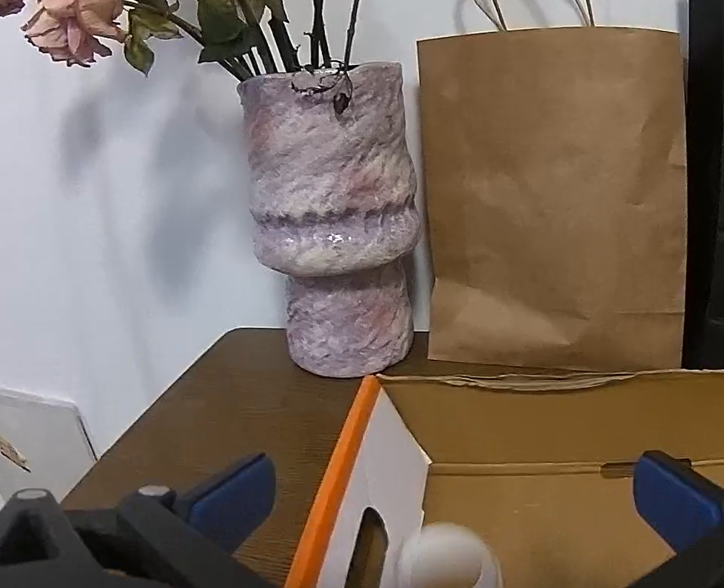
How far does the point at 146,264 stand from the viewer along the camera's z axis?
2.060ft

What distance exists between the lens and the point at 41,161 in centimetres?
62.6

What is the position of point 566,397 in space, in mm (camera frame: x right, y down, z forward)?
(113, 58, 295)

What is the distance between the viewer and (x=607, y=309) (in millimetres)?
397

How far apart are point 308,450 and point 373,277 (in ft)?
0.467

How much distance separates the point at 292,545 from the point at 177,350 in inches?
16.51

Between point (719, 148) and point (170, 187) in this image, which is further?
point (170, 187)

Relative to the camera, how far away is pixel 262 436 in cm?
39.5

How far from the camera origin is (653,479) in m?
0.114

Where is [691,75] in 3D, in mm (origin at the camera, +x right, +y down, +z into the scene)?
(244, -172, 353)

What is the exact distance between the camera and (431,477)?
32.5 cm

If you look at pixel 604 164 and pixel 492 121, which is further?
pixel 492 121

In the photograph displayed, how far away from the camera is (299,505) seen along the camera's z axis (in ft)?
1.058

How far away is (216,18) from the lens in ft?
1.225

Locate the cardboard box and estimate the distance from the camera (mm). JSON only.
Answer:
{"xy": [611, 418], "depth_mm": 294}

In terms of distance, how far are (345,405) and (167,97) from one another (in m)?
0.368

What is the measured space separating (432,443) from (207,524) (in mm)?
235

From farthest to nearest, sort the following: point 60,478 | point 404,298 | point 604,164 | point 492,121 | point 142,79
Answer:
point 60,478
point 142,79
point 404,298
point 492,121
point 604,164
